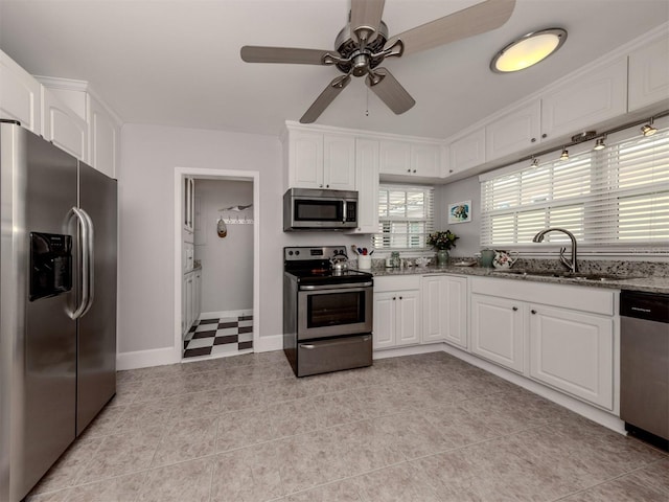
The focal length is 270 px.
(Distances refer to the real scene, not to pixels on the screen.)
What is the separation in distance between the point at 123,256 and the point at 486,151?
3.83 meters

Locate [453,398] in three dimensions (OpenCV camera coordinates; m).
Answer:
(0.92, 1.15, 2.10)

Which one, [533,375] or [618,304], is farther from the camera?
[533,375]

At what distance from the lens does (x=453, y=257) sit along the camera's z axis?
3617 millimetres

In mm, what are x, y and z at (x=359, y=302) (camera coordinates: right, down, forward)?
(236, 497, 2604)

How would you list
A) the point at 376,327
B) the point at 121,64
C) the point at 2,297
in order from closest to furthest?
the point at 2,297 < the point at 121,64 < the point at 376,327

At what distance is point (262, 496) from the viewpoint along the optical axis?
1.29 metres

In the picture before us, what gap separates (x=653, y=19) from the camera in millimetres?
1541

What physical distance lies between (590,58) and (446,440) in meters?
2.69

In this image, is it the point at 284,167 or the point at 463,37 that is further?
the point at 284,167

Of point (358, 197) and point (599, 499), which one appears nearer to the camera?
point (599, 499)

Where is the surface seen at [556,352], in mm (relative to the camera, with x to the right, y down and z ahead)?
(1606, 737, 1960)

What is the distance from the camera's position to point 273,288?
3.16m

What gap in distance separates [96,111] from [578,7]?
3.42m

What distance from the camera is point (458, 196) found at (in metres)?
3.56

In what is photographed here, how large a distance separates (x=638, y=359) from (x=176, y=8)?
323cm

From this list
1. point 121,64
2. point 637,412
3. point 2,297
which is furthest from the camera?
point 121,64

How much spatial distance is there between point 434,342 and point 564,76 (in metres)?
2.61

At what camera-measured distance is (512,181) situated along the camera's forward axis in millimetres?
2910

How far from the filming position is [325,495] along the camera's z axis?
129 centimetres

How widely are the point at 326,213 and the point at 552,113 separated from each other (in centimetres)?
208

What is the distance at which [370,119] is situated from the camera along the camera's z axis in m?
2.74

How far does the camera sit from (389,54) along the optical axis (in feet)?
4.60
